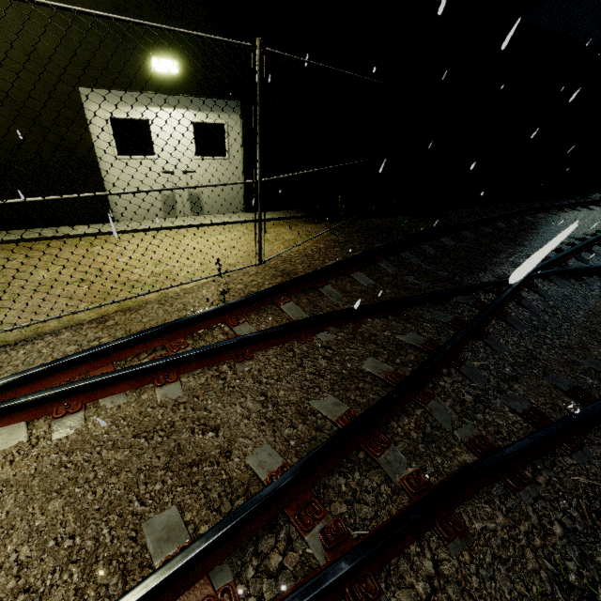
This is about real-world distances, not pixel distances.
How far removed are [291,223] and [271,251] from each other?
1.93 metres

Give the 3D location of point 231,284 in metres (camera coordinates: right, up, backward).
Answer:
(-1.07, 0.25, -4.66)

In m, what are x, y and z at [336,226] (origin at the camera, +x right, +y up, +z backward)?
(0.89, 1.81, -7.38)

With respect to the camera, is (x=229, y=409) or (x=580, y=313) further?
(x=580, y=313)

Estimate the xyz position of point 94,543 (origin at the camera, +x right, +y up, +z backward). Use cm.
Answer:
(-126, -148, -183)

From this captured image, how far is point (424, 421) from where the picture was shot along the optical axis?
2689 mm

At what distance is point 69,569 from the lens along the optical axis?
1725 mm

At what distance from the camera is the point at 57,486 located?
2080 mm

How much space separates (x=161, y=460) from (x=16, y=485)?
940 millimetres

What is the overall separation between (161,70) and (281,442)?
6.81 metres

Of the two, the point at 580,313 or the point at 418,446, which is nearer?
the point at 418,446

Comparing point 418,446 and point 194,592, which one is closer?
point 194,592

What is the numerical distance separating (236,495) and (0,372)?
2690 millimetres

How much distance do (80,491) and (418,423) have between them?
104 inches

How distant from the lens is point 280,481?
6.48ft

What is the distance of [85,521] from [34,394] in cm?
115

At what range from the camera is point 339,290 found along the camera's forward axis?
4523 mm

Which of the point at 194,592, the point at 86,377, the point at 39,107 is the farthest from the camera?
the point at 39,107

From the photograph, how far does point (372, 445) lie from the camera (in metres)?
2.39

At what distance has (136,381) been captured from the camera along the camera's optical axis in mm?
2814

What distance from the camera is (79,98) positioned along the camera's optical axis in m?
5.46

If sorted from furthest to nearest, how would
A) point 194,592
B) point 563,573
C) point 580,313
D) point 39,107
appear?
1. point 39,107
2. point 580,313
3. point 563,573
4. point 194,592

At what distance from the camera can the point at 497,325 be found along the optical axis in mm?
3998
